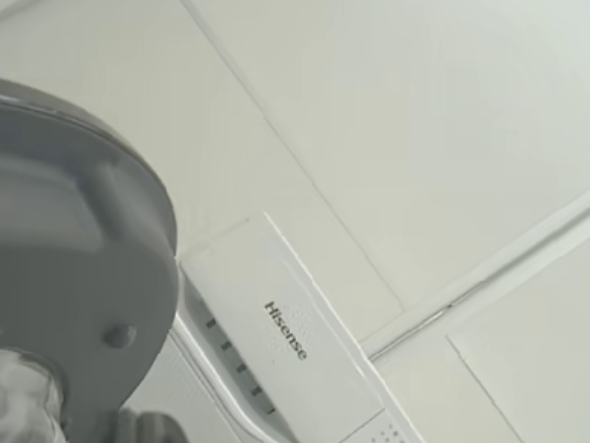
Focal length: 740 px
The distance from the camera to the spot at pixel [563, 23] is 1.39 metres.
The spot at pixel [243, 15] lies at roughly 1.28 metres from the camera.
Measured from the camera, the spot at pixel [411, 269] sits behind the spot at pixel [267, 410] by 0.65 metres.
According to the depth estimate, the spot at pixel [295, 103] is 1.25 metres from the camera.
